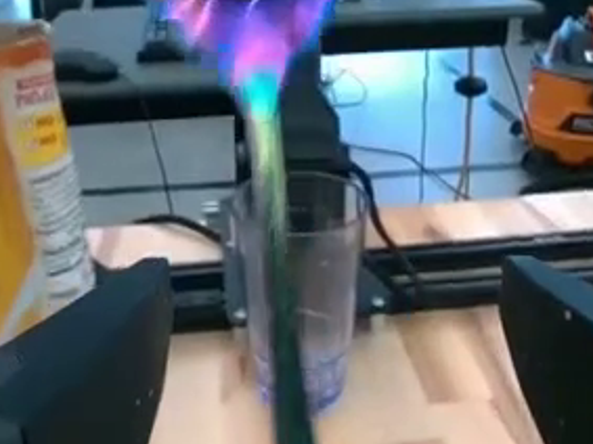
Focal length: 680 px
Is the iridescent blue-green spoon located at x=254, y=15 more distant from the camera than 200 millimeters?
No.
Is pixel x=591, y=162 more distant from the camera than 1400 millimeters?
Yes.
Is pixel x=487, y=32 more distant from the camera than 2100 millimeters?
No.
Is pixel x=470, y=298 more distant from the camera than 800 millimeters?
No.
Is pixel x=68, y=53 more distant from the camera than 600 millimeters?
Yes.
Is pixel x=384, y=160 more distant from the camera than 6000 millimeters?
No.
